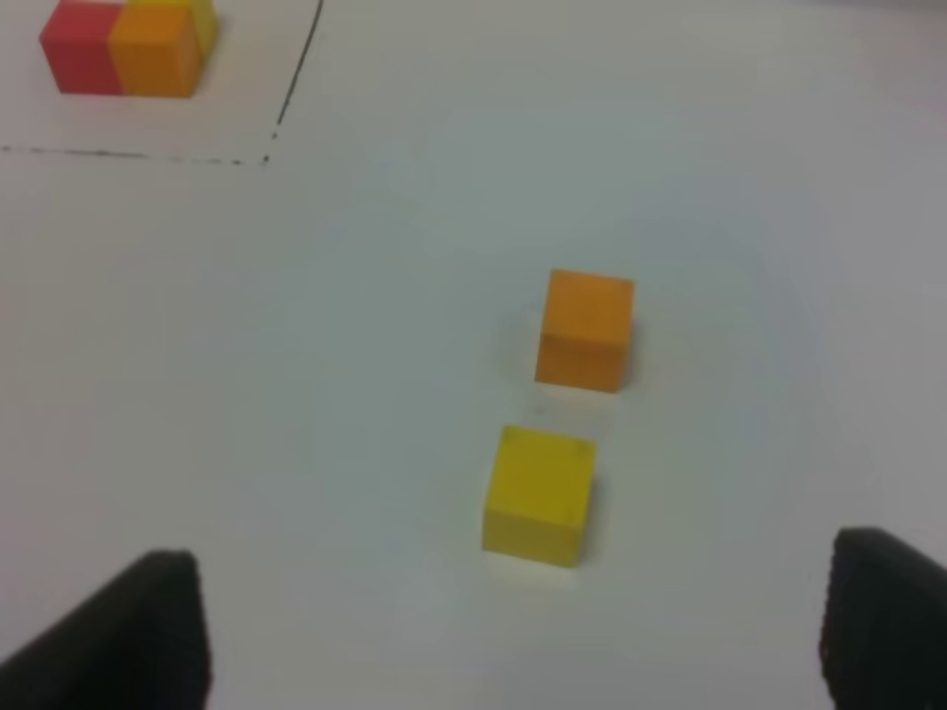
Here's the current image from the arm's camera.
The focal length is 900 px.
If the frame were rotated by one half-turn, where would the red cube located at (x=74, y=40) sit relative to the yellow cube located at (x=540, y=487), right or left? Right.
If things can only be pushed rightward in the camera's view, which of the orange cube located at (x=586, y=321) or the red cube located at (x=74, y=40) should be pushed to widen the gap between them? The orange cube.
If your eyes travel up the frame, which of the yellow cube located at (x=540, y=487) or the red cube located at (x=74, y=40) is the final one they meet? The red cube.
